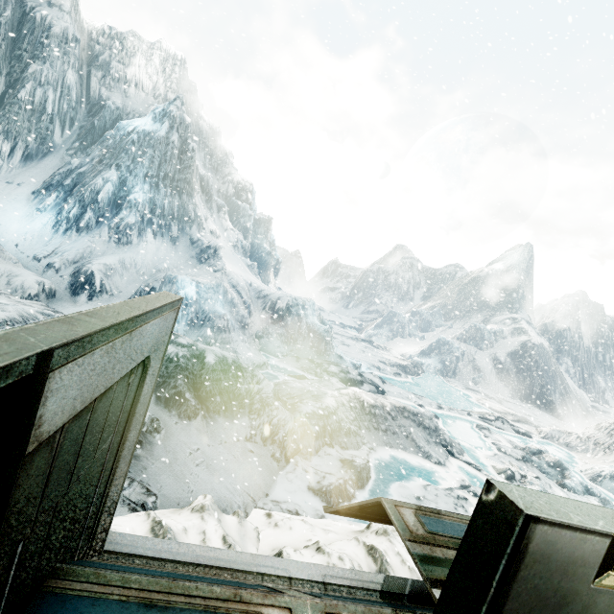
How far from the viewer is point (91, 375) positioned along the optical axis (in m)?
1.11

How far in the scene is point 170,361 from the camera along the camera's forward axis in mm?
11438

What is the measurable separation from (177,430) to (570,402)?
202ft

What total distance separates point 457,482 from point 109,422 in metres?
17.3

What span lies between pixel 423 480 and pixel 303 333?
17506 millimetres

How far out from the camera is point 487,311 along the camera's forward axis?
67188 millimetres

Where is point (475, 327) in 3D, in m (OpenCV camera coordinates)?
(31.00, 3.80, 56.53)

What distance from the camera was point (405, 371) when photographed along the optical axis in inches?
1564

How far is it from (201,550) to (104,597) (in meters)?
1.66

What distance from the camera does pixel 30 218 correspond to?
2284cm

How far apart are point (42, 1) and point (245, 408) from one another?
138 ft

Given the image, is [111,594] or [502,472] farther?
[502,472]

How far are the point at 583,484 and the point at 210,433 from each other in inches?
905

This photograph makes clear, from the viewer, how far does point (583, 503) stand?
1.02 metres

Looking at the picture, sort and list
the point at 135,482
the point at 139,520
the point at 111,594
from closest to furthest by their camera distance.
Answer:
the point at 111,594
the point at 139,520
the point at 135,482

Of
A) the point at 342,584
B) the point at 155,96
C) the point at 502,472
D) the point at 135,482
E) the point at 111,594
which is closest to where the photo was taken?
the point at 111,594

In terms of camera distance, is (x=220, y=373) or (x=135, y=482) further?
(x=220, y=373)

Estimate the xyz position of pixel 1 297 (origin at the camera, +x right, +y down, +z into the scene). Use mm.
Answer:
(-10116, -302, 10164)

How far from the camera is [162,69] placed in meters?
36.7

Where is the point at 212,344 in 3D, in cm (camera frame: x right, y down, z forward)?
(-607, 243, 1972)

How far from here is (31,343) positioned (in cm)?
80

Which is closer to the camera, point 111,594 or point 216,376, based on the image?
point 111,594

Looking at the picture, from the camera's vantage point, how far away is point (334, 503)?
10.0m
